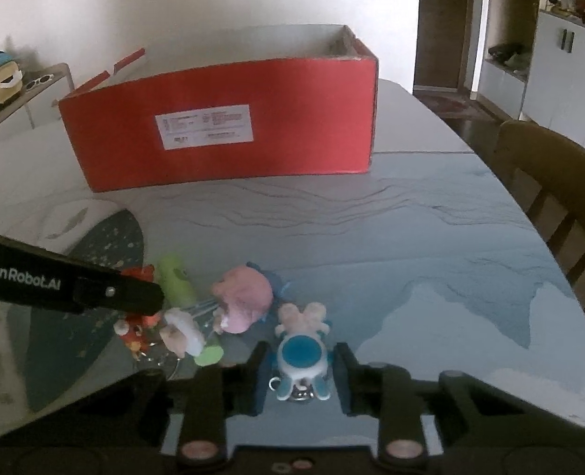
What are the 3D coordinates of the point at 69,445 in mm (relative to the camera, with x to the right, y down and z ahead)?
(-43, 38, 47)

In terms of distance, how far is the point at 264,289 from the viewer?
179mm

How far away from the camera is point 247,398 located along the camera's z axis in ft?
0.31

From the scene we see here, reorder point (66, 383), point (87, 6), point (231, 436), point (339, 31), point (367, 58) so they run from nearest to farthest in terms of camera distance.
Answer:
point (231, 436), point (66, 383), point (367, 58), point (339, 31), point (87, 6)

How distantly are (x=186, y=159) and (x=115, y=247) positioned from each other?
98mm

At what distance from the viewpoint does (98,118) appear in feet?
0.85

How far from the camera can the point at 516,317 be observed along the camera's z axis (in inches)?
7.13

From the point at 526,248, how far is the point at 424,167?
0.415 feet

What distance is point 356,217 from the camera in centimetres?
26.0

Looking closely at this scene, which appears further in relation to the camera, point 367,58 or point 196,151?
point 196,151

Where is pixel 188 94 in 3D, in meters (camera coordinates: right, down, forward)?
(-0.081, -0.113, 0.249)

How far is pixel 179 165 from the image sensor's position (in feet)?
0.98

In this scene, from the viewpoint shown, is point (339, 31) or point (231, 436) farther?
point (339, 31)

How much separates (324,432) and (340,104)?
0.23 m

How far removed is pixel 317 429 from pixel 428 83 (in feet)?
10.07

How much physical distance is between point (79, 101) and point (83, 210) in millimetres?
109

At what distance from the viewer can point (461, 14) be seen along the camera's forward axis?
7.146 feet

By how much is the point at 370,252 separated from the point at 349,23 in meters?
1.10

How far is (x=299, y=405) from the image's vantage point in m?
0.15

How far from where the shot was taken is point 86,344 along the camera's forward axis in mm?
186

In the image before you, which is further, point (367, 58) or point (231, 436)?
point (367, 58)

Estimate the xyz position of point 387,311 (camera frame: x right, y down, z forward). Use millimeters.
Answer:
(55, 43, 194)

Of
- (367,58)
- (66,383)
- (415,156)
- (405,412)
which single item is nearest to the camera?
(405,412)
